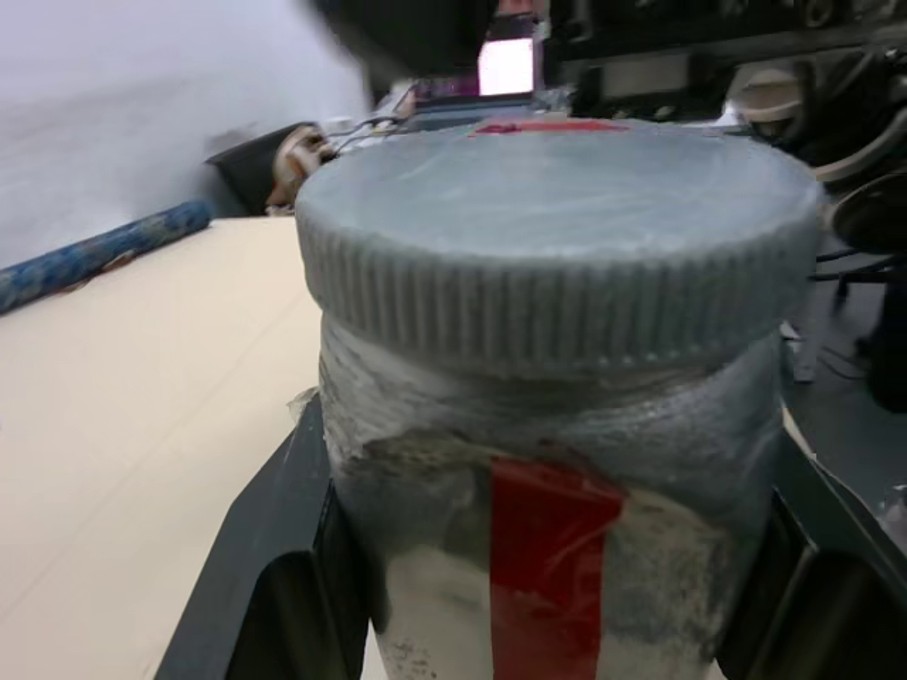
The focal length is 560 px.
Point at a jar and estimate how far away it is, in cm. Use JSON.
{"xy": [556, 298], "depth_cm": 4.9}
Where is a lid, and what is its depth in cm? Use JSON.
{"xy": [496, 276], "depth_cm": 4.9}
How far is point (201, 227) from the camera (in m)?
0.828
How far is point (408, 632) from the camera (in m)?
0.067
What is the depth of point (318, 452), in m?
0.070
